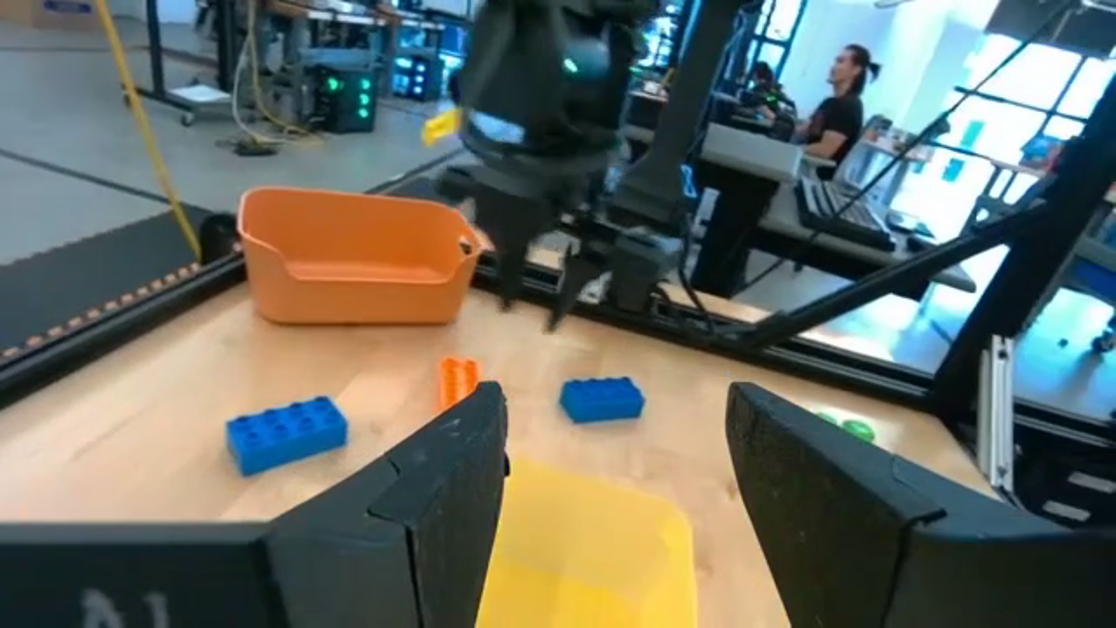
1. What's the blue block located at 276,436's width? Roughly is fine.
3 cm
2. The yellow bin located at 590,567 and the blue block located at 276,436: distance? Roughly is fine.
20 cm
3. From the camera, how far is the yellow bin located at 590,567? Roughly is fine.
32 cm
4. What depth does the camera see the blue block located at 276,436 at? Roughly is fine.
34 cm
